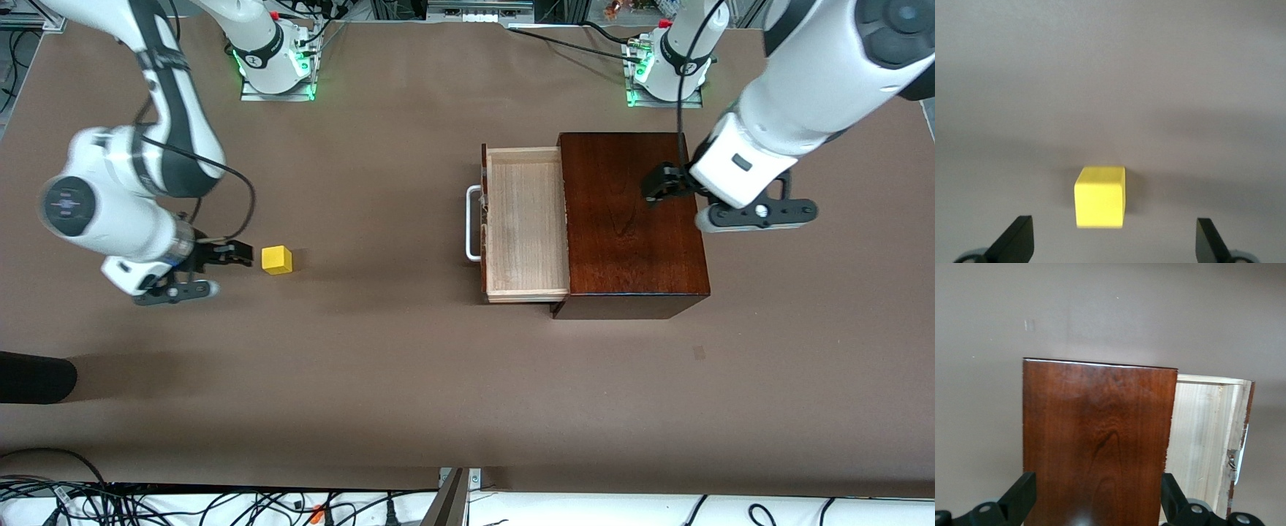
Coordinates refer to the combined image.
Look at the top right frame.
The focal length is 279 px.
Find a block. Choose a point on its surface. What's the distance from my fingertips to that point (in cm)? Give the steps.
Where the fingertips would meet: pixel (1117, 224), depth ≈ 16.4 cm
Block: pixel (1099, 197), depth ≈ 28.4 cm
Ahead = object depth - fingertip depth = 28.4 - 16.4 = 12.0 cm
Right of the fingertips ≈ -2.6 cm
Down from the fingertips ≈ 1.6 cm
Distance = √(ahead² + right² + down²) = √(12.0² + (-2.6)² + 1.6²) = 12.4 cm
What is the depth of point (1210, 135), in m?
0.32
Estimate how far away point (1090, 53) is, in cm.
29.9
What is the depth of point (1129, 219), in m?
0.34
